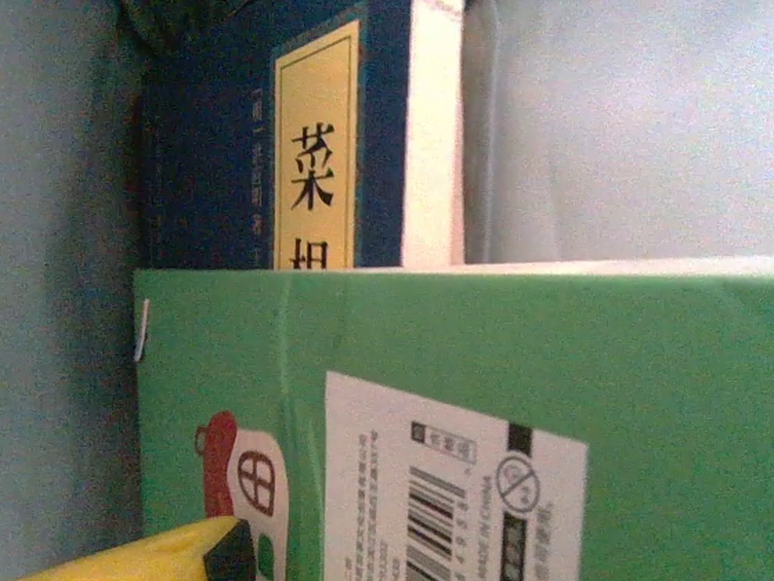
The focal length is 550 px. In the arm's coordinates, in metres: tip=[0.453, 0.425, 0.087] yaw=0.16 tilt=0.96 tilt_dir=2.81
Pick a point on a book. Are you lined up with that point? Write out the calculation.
Book: pixel (304, 151)
Spot straight below the gripper: (414, 543)
Gap right in the picture ≈ -0.029 m
Gap up in the picture ≈ 0.072 m
Picture right, in the arm's axes = (cos(yaw), sin(yaw)) = (cos(0.16), sin(0.16)) = (0.987, 0.159)
Picture up, in the arm's axes = (-sin(yaw), cos(yaw)) = (-0.159, 0.987)
Move = gap right * picture right + gap up * picture up = -0.029 * (0.987, 0.159) + 0.072 * (-0.159, 0.987) = (-0.040, 0.066) m
Goal = tip + move = (0.453, 0.425) + (-0.040, 0.066) = (0.413, 0.491) m
Length of the move = sqrt((-0.040)^2 + 0.066^2) = 0.077 m
Lined up (within 0.02 m)? 0.077 >= 0.02, so no
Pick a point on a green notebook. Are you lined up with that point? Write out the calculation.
Green notebook: pixel (480, 469)
Spot straight below the gripper: (414, 543)
Gap right in the picture ≈ 0.029 m
Gap up in the picture ≈ 0.022 m
Picture right, in the arm's axes = (cos(yaw), sin(yaw)) = (cos(0.16), sin(0.16)) = (0.987, 0.159)
Picture up, in the arm's axes = (-sin(yaw), cos(yaw)) = (-0.159, 0.987)
Move = gap right * picture right + gap up * picture up = 0.029 * (0.987, 0.159) + 0.022 * (-0.159, 0.987) = (0.025, 0.026) m
Goal = tip + move = (0.453, 0.425) + (0.025, 0.026) = (0.478, 0.451) m
Length of the move = sqrt(0.025^2 + 0.026^2) = 0.036 m
Lined up (within 0.02 m)? 0.036 >= 0.02, so no
